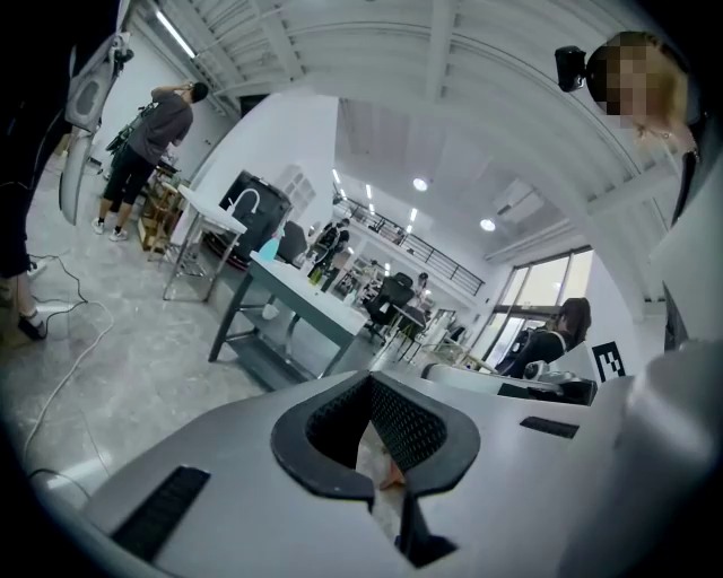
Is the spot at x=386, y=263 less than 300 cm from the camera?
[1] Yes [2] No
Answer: [2]
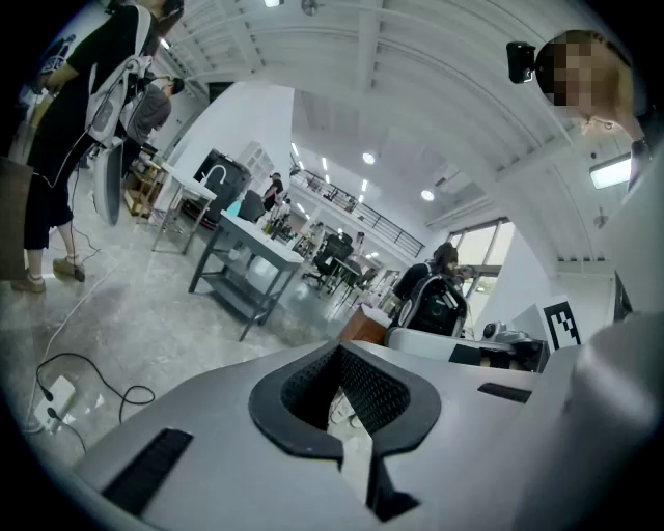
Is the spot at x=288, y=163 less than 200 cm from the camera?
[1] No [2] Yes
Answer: [1]
